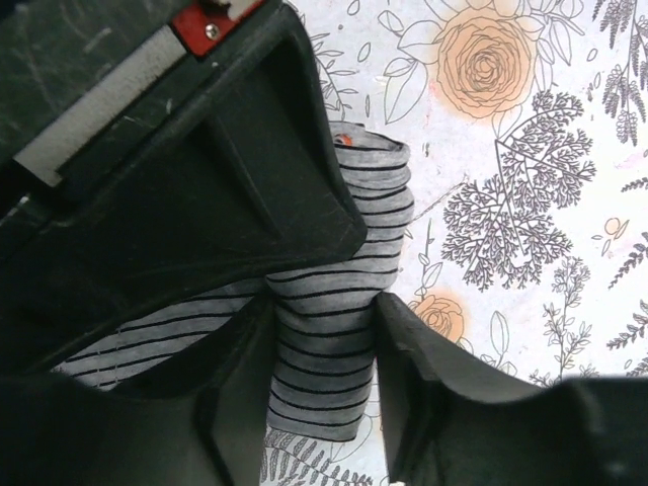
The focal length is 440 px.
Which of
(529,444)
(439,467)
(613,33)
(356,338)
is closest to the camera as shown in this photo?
(529,444)

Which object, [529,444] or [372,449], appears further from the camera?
[372,449]

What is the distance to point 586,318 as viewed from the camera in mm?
191

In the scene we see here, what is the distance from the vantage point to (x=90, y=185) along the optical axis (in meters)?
0.06

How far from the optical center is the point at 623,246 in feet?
0.61

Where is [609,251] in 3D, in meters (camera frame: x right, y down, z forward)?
(0.126, 0.004, 0.186)

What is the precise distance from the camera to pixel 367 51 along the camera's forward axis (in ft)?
0.52

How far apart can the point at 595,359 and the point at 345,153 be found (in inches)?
6.25

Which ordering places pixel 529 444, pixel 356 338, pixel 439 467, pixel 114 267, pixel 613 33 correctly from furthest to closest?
pixel 613 33 > pixel 356 338 > pixel 114 267 > pixel 439 467 > pixel 529 444

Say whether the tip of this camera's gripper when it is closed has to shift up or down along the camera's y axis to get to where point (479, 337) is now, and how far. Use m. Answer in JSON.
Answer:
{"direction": "down", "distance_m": 0.020}

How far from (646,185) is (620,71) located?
0.165ft

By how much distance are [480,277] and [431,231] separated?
30 mm

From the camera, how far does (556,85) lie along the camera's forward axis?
17.0 centimetres

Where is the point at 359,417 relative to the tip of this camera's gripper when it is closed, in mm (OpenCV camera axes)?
(10, 41, 1)

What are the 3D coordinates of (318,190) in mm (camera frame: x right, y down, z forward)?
(-1, -13, 111)

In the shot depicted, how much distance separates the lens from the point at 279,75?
0.09 meters

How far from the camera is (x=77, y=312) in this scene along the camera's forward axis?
0.08 metres

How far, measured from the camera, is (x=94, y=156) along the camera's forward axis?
0.206ft

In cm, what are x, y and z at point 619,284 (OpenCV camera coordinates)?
(13.3, 1.8, 19.0)

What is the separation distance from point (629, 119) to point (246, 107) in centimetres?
17.2

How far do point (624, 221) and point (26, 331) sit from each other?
0.702 ft

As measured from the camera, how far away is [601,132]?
0.579ft

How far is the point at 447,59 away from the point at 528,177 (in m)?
0.06

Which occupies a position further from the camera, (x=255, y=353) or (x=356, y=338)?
(x=356, y=338)

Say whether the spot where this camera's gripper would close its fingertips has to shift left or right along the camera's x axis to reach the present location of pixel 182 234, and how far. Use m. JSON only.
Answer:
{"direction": "left", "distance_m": 0.032}

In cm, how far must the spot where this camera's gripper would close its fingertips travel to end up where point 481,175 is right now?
8.0
